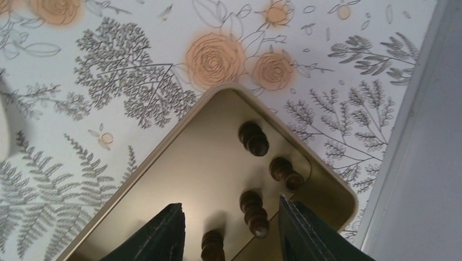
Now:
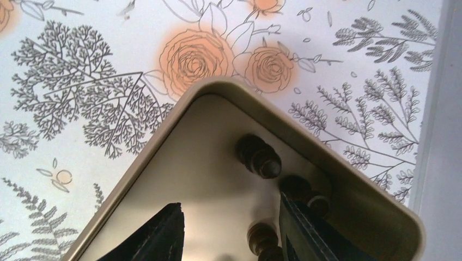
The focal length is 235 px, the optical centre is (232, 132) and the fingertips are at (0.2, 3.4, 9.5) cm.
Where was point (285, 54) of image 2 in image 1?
[287, 60]
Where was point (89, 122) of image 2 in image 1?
[128, 98]
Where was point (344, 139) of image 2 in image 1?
[326, 134]
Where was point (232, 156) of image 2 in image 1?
[235, 136]
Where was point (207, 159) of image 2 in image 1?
[215, 137]
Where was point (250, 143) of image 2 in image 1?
[249, 129]
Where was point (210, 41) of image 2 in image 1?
[228, 44]
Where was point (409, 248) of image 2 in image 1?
[347, 214]
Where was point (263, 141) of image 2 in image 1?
[260, 128]
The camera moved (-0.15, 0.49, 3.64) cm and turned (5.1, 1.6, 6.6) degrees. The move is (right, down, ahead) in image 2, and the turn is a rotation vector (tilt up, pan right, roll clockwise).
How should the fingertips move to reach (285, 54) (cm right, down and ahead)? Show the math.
Same point in image 1: (287, 60)
Lens distortion: small
With the camera's turn undone = (287, 60) rotated by (-5.1, -1.6, -6.6) degrees = (272, 77)
Disparity in y = 77 − 54 = 23 px
Pixels from centre = 77 − 132 = -55 px
Depth = (focal length × move down − pixels from centre × move ahead) ÷ disparity = (235 × 0.49 − (-55) × 3.64) ÷ 23 = (115.15 − (-200.2)) ÷ 23 = 315.35 ÷ 23 = 13.7 cm
Right of the camera = (x − centre x) × depth ÷ focal length = (285 − 232) × 13.7 ÷ 235 = 3.1 cm
Down from the camera = (y − centre y) × depth ÷ focal length = (54 − 132) × 13.7 ÷ 235 = -4.5 cm
Offset = (right, down, depth) − fingertips = (3.1, -4.5, 13.7) − (0.2, 3.4, 9.5) = (2.9, -7.9, 4.2) cm
Would the fingertips close on that exact spot? no
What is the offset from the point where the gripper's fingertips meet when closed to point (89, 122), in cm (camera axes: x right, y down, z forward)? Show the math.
Same point in image 1: (128, 98)
Lens distortion: small
With the camera's turn undone = (128, 98) rotated by (-5.1, -1.6, -6.6) degrees = (119, 131)
Disparity in x = 119 − 89 = 30 px
Pixels from centre = 119 − 232 = -113 px
Depth = (focal length × move right − pixels from centre × move ahead) ÷ disparity = (235 × (-0.15) − (-113) × 3.64) ÷ 30 = (-35.25 − (-411.32)) ÷ 30 = 376.07 ÷ 30 = 12.5 cm
Right of the camera = (x − centre x) × depth ÷ focal length = (89 − 232) × 12.5 ÷ 235 = -7.6 cm
Down from the camera = (y − centre y) × depth ÷ focal length = (122 − 132) × 12.5 ÷ 235 = -0.5 cm
Offset = (right, down, depth) − fingertips = (-7.6, -0.5, 12.5) − (0.2, 3.4, 9.5) = (-7.8, -3.9, 3.0) cm
Would the fingertips close on that exact spot? no
